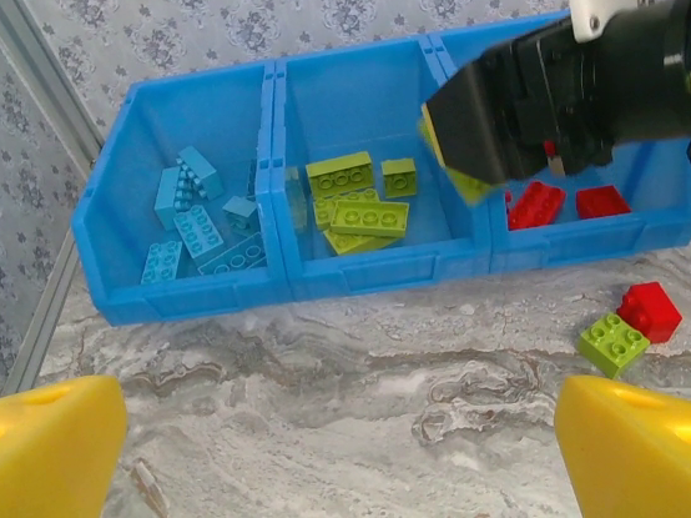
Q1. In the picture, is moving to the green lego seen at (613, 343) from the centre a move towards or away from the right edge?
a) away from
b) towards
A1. b)

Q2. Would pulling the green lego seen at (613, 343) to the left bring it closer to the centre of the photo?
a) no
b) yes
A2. b)

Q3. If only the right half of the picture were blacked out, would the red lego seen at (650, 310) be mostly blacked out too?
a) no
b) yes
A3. b)

